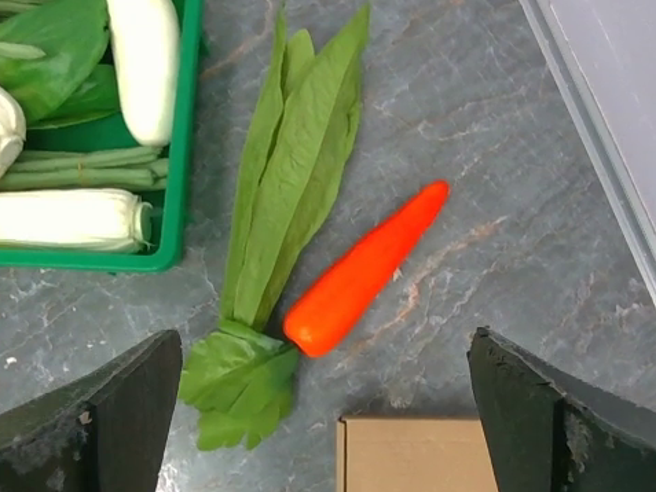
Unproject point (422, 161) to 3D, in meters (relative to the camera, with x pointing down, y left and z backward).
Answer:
(-0.070, -0.079, -0.449)

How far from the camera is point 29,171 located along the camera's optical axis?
415 millimetres

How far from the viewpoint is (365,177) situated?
0.447 m

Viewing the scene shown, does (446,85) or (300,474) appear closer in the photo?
(300,474)

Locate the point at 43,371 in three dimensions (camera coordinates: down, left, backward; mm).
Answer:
(100, 226, -420)

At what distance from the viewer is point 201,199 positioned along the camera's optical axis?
1.469ft

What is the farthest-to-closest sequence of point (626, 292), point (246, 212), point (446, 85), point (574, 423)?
point (446, 85)
point (626, 292)
point (246, 212)
point (574, 423)

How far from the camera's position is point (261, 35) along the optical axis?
48.1cm

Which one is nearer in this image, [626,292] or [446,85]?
[626,292]

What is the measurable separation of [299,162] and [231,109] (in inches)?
4.38

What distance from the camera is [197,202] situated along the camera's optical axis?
447 mm

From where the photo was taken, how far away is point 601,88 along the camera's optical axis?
17.79 inches

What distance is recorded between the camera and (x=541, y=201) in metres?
0.439

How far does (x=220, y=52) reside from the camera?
1.568 feet

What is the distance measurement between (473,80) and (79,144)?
13.23 inches

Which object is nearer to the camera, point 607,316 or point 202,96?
point 607,316

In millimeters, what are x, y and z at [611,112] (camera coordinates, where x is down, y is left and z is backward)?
(-111, -235, -448)

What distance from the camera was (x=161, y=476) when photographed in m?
0.398

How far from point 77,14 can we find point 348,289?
28.5 centimetres

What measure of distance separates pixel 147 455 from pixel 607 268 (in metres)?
0.403

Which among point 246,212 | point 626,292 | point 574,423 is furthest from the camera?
point 626,292

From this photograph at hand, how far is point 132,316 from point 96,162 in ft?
0.402

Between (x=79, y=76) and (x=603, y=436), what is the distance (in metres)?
0.425
